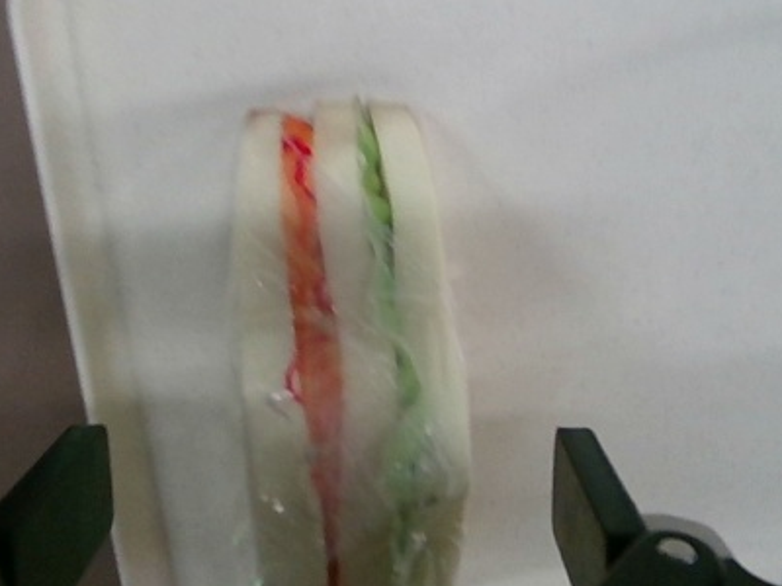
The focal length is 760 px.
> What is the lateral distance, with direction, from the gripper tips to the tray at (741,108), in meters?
The side offset from the fingertips to the tray at (741,108) works out to 0.106 m right.
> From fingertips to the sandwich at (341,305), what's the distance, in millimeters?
The gap from the gripper tips to the sandwich at (341,305) is around 28 mm.
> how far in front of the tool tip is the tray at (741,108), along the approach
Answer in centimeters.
Looking down the gripper's axis, the fingertips are behind the tray at (741,108) by 5.1 cm.
